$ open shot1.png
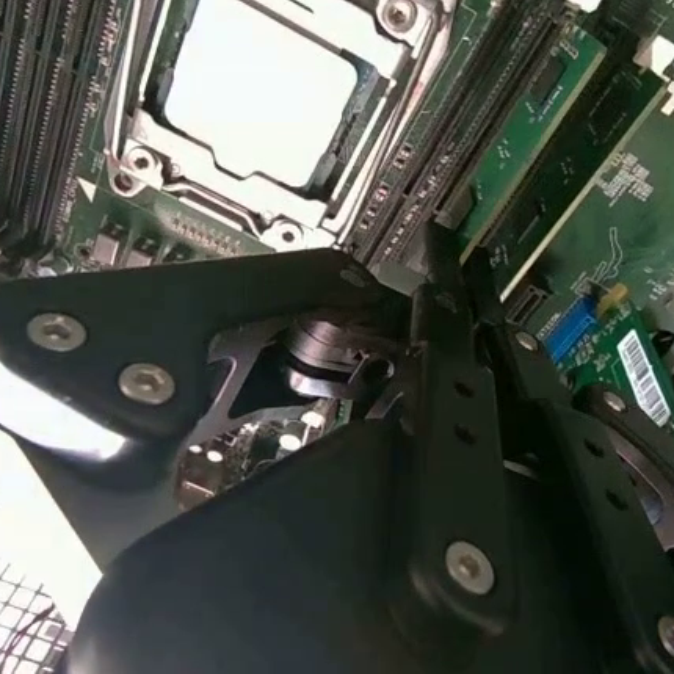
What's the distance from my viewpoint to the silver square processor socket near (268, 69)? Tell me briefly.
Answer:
158 mm, roughly.
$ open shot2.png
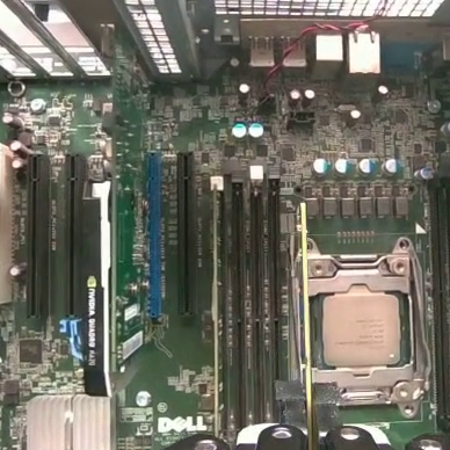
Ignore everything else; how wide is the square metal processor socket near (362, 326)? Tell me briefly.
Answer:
Approximately 44 mm.
